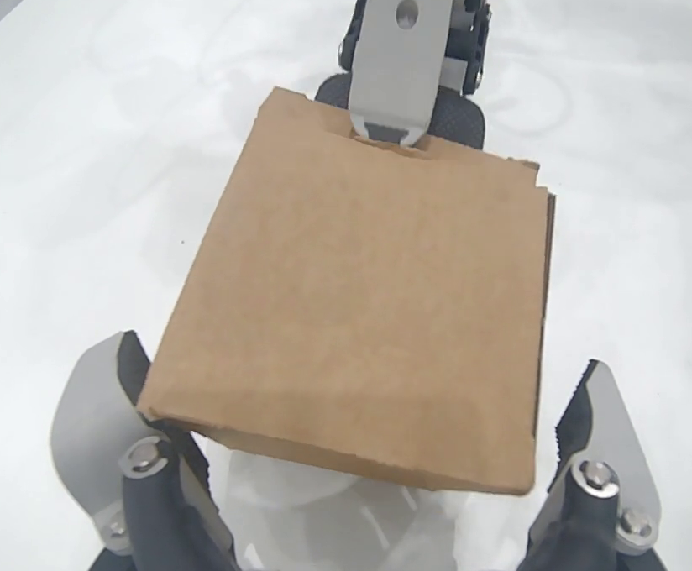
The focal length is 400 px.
Q: Find out if the spot at (536,303) is farther than 5 centimetres from the camera
A: Yes
Q: depth from camera for the spot at (406,339)
Use centimeters.
A: 8.7
Q: Along the viewing direction, how far away is the spot at (222,226)? Use centimeters.
A: 10.3
Q: Tell me whether the spot at (494,459) is closer to the camera than the spot at (652,161).
A: Yes
Q: The spot at (536,303) and the spot at (406,339): distance? Use centimeters.
A: 3.5
